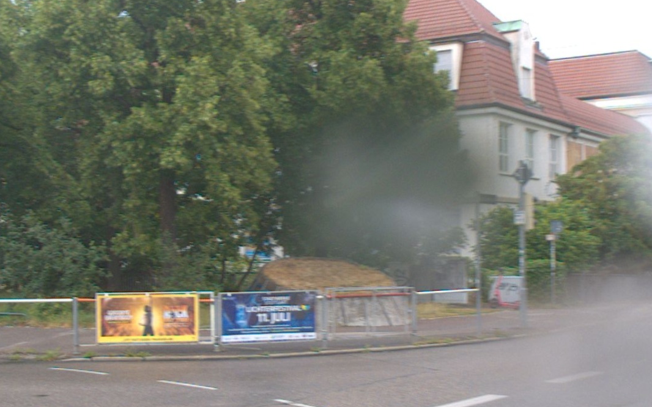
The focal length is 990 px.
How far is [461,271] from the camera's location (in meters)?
33.9

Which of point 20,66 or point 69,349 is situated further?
point 20,66

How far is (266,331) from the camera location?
18.4 meters

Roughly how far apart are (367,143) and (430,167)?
202 centimetres

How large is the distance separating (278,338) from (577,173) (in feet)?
118

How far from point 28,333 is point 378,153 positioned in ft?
51.1

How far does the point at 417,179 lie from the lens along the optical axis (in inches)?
1182

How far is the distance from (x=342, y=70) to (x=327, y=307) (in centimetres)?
879

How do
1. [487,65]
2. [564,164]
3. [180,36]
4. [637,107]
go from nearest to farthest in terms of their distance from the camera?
[180,36]
[487,65]
[564,164]
[637,107]

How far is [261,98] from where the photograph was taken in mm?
27101

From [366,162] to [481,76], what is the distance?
2108cm

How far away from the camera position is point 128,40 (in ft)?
75.4

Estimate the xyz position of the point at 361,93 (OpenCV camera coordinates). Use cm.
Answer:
(107, -319, 3034)

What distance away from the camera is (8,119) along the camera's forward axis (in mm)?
32617

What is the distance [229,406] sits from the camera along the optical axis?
1043cm

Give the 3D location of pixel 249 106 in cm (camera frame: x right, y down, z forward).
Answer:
(-190, -231, 2483)

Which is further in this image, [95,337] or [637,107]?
[637,107]

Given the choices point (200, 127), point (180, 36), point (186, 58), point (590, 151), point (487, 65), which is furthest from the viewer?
point (590, 151)

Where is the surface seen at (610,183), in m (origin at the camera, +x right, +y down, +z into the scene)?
(14.82, -0.97, 52.02)

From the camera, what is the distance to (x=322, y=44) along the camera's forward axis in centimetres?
3096

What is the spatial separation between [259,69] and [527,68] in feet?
102

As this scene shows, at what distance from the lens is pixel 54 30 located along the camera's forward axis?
23.1 meters

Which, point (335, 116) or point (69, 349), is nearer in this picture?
point (69, 349)
